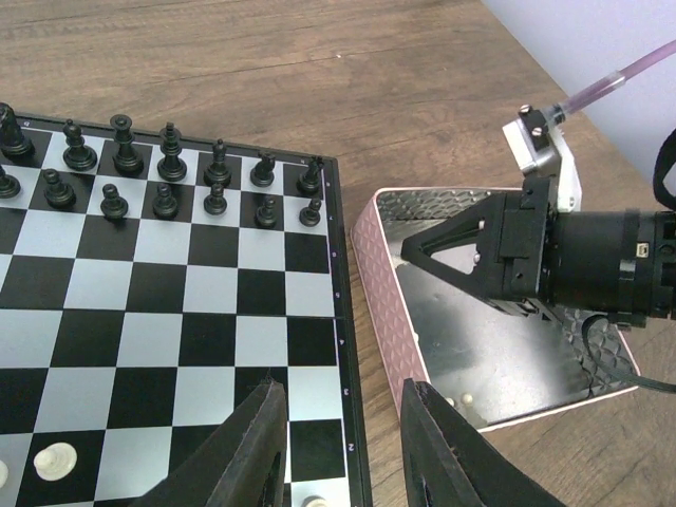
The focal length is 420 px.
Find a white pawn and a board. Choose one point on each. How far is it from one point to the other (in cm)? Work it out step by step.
White pawn: at (55, 462), depth ≈ 19.3 cm
Board: at (144, 322), depth ≈ 23.8 cm
Offset across the image ≈ 6.2 cm
Depth offset = 23.8 - 19.3 = 4.5 cm
Total distance = √(offset across the image² + depth offset²) = √(6.2² + 4.5²) = 7.7 cm
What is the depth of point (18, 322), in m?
0.219
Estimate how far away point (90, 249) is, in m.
0.249
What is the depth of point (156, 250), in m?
0.261
